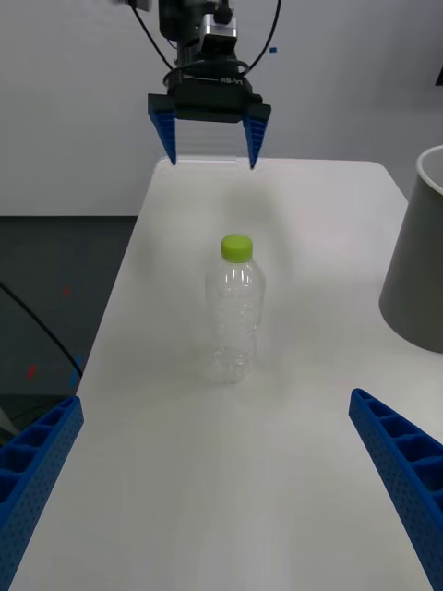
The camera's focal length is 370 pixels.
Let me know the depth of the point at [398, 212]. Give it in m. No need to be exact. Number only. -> 0.74
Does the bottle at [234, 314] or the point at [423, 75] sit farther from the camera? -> point at [423, 75]
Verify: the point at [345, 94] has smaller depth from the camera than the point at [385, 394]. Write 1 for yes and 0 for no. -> 0
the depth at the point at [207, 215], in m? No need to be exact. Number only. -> 0.69
